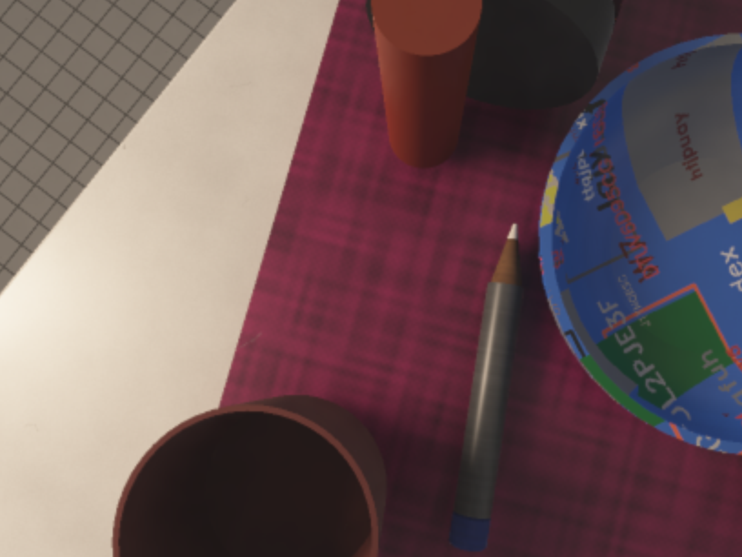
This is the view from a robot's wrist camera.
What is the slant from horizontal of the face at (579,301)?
Roughly 41°.
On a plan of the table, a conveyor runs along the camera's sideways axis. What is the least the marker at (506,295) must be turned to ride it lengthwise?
Roughly 80°.
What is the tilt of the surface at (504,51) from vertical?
Roughly 0°.
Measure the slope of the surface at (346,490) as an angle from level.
Roughly 0°.
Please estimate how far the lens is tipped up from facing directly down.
Roughly 8°.
